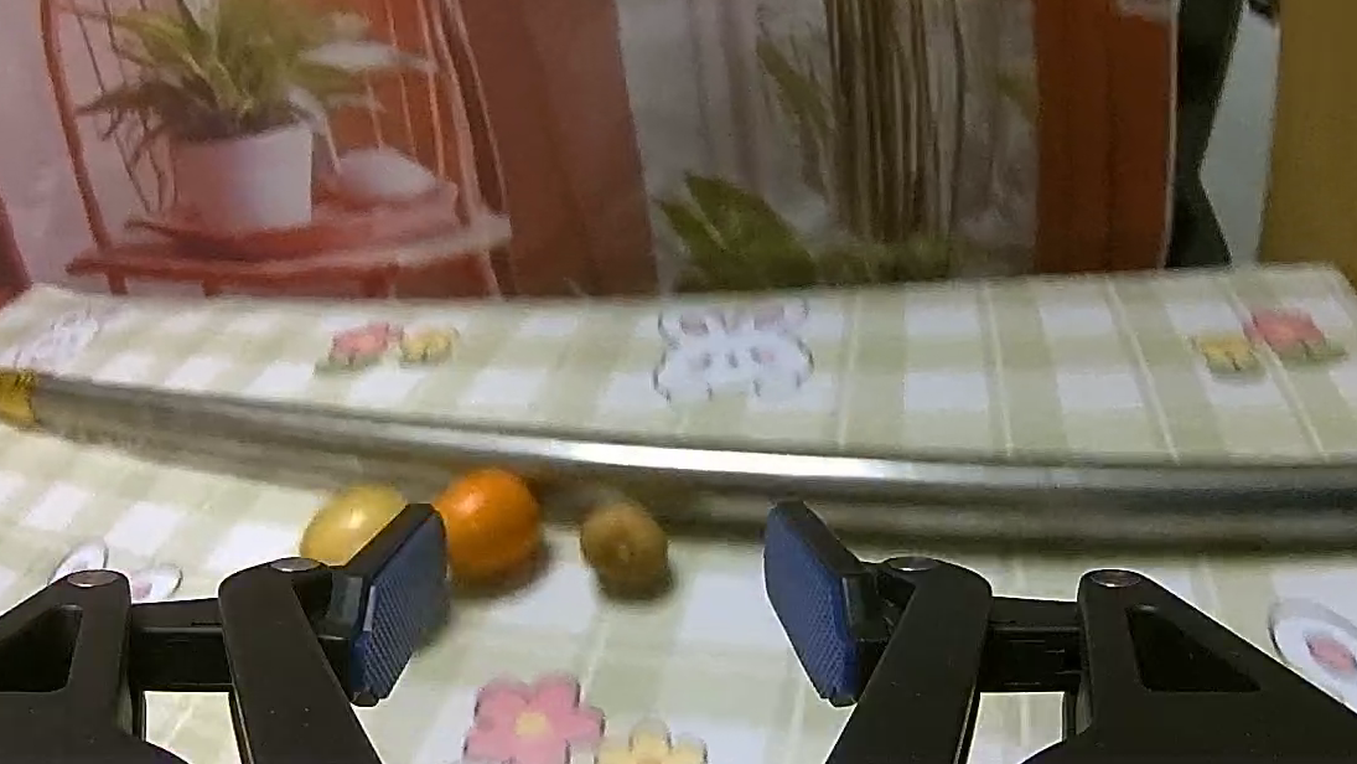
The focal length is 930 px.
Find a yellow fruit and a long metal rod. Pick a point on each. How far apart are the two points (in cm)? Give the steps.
Yellow fruit: pixel (623, 542), depth ~ 28.6 cm
Long metal rod: pixel (885, 497), depth ~ 28.3 cm
Difference in the image plane ~ 8.4 cm
Depth difference = 28.6 - 28.3 = 0.3 cm
Total distance = sqrt(difference in the image plane**2 + depth difference**2) = sqrt(8.4**2 + 0.3**2) = 8.4 cm
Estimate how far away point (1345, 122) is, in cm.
34.2
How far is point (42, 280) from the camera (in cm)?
81.2
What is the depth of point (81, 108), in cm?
70.9
